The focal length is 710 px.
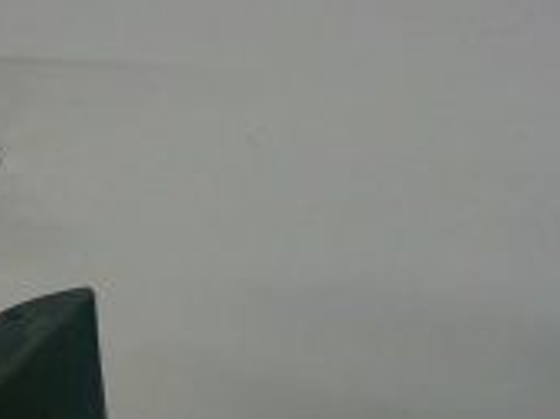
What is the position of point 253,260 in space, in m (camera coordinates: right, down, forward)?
(-0.007, 0.014, 0.187)

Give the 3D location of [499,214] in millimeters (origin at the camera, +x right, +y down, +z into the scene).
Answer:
(56, 1, 177)

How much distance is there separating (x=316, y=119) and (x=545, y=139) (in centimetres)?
6.7

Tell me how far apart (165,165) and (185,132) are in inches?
0.57

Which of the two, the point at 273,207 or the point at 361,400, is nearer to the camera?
the point at 361,400

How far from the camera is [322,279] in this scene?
0.178 m

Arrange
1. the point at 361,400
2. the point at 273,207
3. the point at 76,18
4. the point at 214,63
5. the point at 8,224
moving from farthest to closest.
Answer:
1. the point at 76,18
2. the point at 214,63
3. the point at 8,224
4. the point at 273,207
5. the point at 361,400

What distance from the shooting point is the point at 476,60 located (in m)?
0.217

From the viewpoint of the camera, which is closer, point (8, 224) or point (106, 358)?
point (106, 358)

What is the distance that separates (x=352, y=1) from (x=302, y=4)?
0.018 metres

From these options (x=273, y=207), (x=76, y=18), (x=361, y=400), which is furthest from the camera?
(x=76, y=18)

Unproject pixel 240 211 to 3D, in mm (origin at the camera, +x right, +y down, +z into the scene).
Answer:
(-11, 1, 201)

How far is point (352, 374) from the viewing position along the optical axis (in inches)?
6.23

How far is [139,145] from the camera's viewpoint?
23.0 centimetres

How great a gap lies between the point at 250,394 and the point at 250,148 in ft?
0.266

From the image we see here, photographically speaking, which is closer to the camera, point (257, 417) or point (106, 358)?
point (257, 417)

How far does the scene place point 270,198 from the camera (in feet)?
0.659

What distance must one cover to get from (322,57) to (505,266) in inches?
4.01

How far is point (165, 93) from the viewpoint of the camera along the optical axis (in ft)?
0.801

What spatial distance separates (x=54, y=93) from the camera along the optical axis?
0.261 m

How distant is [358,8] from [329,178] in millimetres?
78

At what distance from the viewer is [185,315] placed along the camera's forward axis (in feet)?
0.595

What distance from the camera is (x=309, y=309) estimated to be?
0.173 metres
